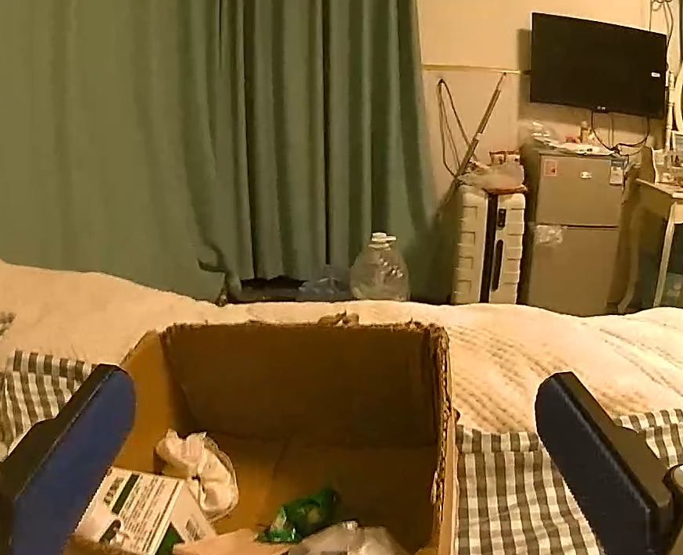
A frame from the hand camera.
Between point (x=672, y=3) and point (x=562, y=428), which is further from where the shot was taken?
point (x=672, y=3)
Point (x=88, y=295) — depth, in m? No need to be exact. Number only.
0.7
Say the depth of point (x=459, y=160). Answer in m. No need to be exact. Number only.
2.2
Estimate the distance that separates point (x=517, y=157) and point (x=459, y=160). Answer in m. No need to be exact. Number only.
0.3
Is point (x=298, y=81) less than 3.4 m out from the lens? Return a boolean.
True
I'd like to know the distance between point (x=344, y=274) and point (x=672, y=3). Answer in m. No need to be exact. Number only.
2.2
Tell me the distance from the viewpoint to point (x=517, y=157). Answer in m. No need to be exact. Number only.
2.0
